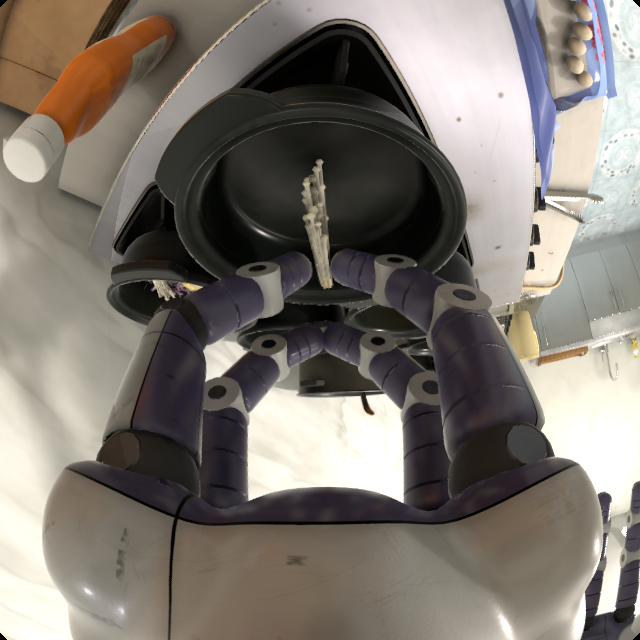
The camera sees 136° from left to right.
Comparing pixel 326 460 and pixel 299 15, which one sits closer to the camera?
pixel 299 15

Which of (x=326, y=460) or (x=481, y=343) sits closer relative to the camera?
(x=481, y=343)

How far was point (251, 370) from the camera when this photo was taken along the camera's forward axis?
16.3 centimetres

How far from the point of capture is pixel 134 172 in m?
0.190

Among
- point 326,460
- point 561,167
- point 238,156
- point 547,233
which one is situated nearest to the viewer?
point 238,156

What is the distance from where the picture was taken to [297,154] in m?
0.166

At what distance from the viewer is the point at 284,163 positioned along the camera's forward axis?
17.4cm

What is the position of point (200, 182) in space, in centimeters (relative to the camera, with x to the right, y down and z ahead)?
(-6.6, -7.6, 12.6)

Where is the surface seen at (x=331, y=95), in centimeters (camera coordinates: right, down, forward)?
(0.6, -11.0, 10.0)

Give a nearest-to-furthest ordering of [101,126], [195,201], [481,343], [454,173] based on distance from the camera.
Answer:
[481,343]
[454,173]
[195,201]
[101,126]

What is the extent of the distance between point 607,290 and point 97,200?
291.9 centimetres

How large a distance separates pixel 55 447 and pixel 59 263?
294 millimetres

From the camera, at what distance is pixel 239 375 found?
158 millimetres

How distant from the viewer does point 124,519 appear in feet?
0.095

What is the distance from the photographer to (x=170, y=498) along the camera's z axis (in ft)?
0.131

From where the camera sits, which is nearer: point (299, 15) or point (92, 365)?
point (299, 15)

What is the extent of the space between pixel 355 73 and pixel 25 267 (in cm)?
51.1

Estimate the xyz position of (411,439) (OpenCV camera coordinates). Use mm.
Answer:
(46, 60, 120)

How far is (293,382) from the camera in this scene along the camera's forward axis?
72.3 cm

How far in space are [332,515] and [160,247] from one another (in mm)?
264

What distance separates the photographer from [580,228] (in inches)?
54.28

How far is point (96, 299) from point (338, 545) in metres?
0.502

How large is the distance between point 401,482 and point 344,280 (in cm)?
143.7
